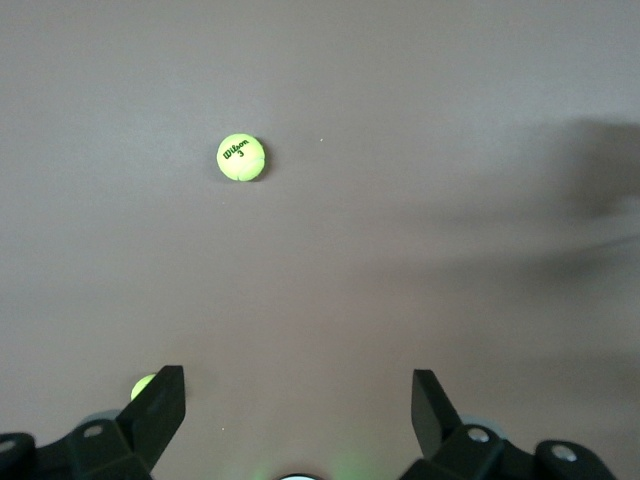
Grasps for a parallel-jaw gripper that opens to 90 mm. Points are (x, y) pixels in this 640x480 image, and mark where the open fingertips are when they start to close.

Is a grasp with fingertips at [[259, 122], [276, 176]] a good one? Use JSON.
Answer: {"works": false, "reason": "slips"}

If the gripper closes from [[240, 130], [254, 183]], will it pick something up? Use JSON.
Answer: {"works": true}

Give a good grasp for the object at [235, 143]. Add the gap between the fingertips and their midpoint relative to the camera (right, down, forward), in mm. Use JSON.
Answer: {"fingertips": [[239, 187], [247, 128]], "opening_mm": 87, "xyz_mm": [-119, -128, 576]}

